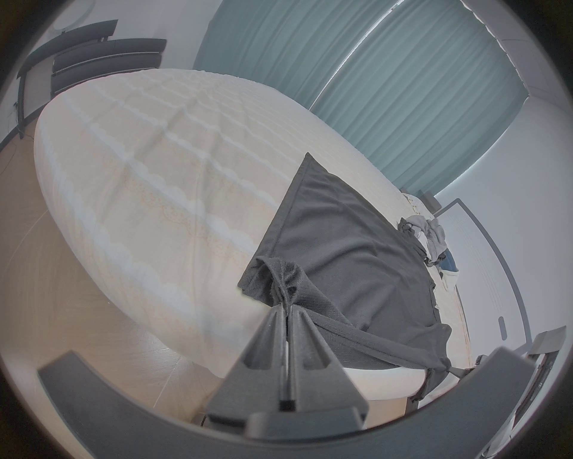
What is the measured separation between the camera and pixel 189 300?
0.326 feet

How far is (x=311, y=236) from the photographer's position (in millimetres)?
191

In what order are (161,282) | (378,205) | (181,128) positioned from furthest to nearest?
(378,205) > (181,128) > (161,282)

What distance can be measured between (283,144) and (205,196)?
0.833 ft

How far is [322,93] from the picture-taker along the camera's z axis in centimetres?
116.0

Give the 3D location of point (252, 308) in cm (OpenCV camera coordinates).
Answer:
(-2.8, 6.5, 11.9)

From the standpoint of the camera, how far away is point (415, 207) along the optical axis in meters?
1.071

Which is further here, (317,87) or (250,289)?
(317,87)

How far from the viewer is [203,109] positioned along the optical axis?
24.8 centimetres

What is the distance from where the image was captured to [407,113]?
1005 mm

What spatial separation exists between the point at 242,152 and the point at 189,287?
0.210 metres

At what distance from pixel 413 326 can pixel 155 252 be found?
416mm

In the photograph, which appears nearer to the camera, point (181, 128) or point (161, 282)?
point (161, 282)

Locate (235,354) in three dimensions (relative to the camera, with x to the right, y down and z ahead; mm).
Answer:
(-39, 98, 98)

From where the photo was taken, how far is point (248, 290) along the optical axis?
0.405ft

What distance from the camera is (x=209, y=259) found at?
0.398 ft

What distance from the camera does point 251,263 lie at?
0.135 metres

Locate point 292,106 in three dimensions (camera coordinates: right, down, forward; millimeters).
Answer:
(37, -722, 761)

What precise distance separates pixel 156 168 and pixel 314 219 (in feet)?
0.680

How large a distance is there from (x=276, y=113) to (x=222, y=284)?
0.583 m

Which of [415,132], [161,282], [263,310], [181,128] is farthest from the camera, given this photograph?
[415,132]

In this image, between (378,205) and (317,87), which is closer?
(378,205)

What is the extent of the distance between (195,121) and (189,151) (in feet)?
0.331
